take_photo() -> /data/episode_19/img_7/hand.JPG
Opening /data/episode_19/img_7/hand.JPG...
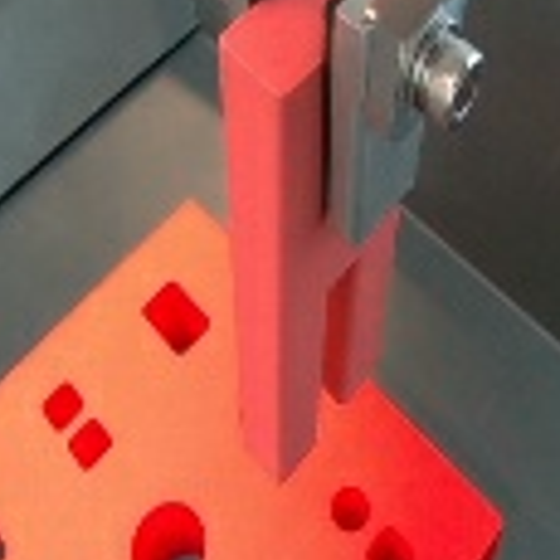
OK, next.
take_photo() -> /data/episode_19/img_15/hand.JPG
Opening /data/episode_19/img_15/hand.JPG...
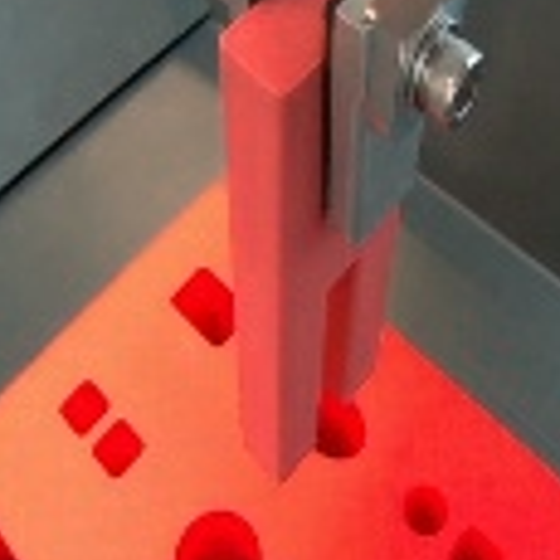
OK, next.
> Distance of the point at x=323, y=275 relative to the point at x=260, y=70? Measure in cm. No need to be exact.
5
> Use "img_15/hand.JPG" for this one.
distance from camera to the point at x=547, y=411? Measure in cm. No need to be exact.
39
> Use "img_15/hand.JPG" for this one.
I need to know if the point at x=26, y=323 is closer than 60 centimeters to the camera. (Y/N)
Y
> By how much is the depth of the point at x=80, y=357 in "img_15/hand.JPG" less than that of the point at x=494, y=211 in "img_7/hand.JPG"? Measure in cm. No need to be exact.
9
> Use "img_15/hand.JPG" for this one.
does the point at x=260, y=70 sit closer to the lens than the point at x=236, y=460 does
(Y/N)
Y
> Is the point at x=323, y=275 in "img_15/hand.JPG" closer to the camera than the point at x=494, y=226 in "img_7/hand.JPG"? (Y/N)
Y
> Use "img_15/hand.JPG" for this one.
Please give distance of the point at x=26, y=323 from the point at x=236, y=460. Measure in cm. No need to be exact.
17
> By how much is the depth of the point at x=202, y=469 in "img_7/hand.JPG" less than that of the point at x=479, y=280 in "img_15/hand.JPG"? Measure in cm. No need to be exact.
6
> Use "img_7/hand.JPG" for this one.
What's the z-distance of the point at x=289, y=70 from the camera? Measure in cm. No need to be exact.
12
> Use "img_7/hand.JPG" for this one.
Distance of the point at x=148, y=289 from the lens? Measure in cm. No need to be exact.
43
